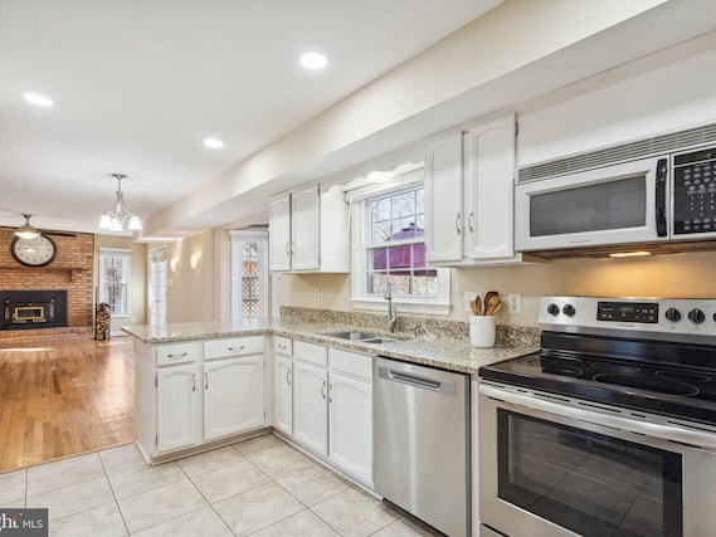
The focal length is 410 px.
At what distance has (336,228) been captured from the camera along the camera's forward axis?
3.53 m

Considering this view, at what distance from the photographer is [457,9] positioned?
5.86 feet

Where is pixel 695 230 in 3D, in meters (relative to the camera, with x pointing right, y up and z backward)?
(1.19, 0.13, -1.45)

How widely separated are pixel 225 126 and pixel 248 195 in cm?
103

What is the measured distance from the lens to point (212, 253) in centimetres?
626

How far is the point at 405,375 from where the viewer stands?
212cm

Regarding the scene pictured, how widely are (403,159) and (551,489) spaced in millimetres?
1999

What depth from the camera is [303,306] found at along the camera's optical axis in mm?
4160

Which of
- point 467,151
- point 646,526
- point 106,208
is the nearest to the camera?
point 646,526

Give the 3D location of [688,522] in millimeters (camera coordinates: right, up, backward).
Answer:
(984, -756, -1217)

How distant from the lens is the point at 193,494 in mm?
2461

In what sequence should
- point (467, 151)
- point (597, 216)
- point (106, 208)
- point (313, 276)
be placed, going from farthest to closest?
point (106, 208) → point (313, 276) → point (467, 151) → point (597, 216)

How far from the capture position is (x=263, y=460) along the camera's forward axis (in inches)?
115

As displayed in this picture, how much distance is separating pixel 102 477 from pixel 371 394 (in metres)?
1.86

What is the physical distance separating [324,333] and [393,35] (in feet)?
6.41

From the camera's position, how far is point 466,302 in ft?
8.51

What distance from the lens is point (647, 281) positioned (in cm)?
185

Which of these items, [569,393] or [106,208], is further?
[106,208]

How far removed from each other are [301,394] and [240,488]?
27.6 inches

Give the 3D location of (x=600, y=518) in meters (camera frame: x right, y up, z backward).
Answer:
(0.84, -0.86, -1.42)

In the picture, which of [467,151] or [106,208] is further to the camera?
[106,208]

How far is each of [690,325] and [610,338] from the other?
0.30 m

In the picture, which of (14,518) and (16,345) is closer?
(14,518)
